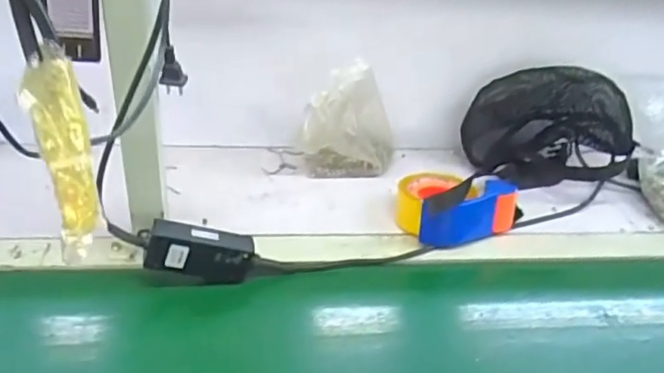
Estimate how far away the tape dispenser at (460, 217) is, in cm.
77.4
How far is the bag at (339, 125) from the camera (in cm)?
84.1
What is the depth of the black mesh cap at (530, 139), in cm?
89.8
